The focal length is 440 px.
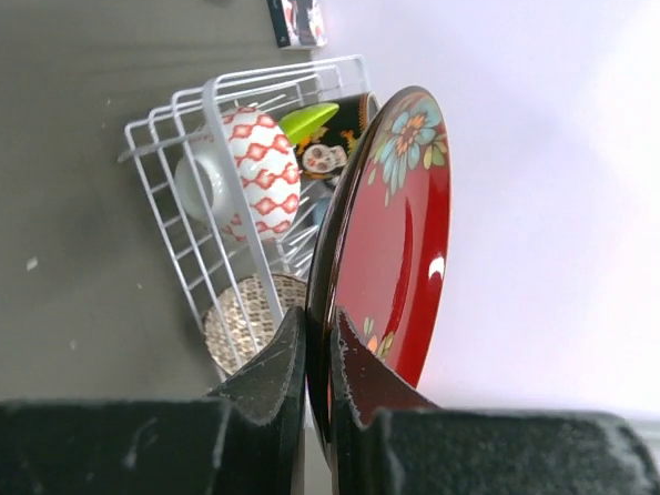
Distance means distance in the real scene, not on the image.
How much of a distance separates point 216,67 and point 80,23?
0.566ft

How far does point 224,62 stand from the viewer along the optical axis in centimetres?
49.9

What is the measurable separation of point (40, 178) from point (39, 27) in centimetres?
10.4

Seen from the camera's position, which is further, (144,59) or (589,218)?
(589,218)

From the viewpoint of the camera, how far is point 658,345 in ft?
2.38

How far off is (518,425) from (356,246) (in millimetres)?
137

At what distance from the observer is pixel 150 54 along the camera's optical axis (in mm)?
390

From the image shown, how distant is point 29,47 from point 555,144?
67.6cm

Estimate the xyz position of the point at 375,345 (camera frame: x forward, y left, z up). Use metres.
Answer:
(0.205, -0.022, -0.046)

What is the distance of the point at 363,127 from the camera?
546 millimetres

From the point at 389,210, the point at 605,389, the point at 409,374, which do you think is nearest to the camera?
the point at 389,210

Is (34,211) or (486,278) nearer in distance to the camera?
(34,211)

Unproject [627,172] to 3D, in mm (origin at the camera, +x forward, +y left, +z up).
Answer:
(653, -452, 114)

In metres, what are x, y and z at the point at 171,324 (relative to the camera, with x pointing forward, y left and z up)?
(0.386, 0.141, -0.069)

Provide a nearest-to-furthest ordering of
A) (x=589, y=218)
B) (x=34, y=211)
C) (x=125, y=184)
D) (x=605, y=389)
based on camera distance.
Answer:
(x=34, y=211) < (x=125, y=184) < (x=589, y=218) < (x=605, y=389)

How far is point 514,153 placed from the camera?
0.70 m

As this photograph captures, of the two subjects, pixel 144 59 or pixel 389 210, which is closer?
pixel 389 210

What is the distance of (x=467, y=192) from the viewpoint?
74.5 centimetres

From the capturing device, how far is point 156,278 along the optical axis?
0.38 meters

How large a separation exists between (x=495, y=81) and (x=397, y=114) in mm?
599

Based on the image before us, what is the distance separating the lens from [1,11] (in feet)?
0.90

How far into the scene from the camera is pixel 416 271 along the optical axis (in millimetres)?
239

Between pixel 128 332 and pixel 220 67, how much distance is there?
12.19 inches
